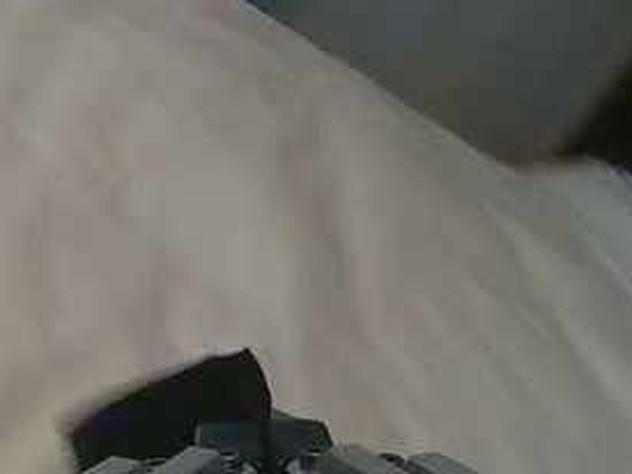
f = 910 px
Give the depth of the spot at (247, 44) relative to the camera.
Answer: About 1204mm from the camera.
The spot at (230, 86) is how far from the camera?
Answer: 985mm from the camera.
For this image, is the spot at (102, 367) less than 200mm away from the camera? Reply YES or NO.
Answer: NO
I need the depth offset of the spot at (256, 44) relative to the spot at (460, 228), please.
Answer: Roughly 185mm.
